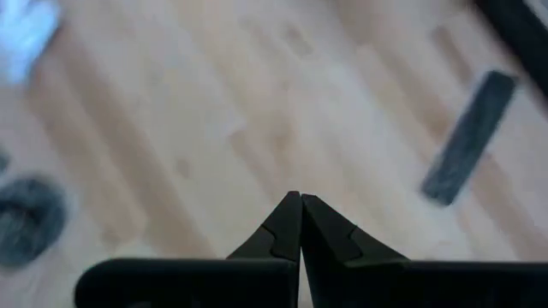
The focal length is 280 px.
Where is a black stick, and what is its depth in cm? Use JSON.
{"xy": [469, 138], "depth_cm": 24.2}
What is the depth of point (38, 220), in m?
0.27
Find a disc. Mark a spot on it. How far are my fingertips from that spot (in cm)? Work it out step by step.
Where the fingertips would meet: pixel (301, 202), depth ≈ 10.9 cm
Disc: pixel (31, 218), depth ≈ 26.7 cm
Ahead = object depth - fingertip depth = 26.7 - 10.9 = 15.8 cm
Right of the fingertips ≈ -24.6 cm
Down from the fingertips ≈ 4.3 cm
Distance = sqrt(ahead^2 + right^2 + down^2) = sqrt(15.8^2 + (-24.6)^2 + 4.3^2) = 29.6 cm
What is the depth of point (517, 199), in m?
0.24
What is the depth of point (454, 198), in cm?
24.0
